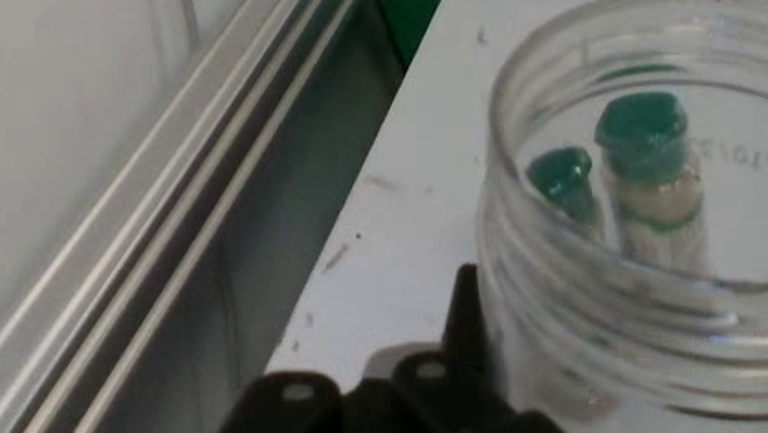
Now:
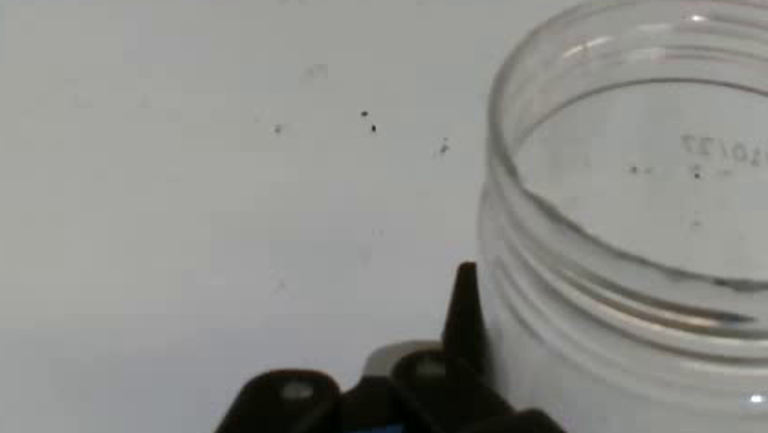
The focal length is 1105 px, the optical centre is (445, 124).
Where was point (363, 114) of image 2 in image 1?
out of view
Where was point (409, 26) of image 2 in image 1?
out of view
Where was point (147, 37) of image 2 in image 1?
out of view
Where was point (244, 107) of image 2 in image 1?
out of view
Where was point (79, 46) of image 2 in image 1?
out of view
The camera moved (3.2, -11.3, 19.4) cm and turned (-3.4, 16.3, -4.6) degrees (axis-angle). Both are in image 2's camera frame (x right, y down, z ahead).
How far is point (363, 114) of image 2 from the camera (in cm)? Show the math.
Match in image 1: out of view, so can't triangulate
Estimated depth: about 46.5 cm
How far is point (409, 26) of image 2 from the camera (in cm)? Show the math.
Match in image 1: out of view, so can't triangulate
Estimated depth: about 51.0 cm
